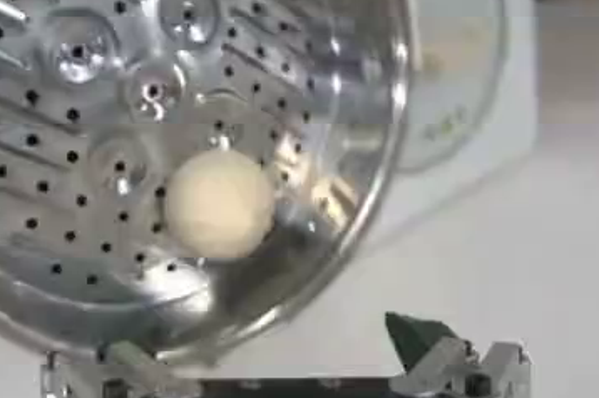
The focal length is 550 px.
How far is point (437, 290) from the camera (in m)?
0.55
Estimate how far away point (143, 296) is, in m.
0.36
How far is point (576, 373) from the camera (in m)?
0.42
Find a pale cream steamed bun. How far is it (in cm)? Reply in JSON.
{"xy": [220, 198], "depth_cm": 33.9}
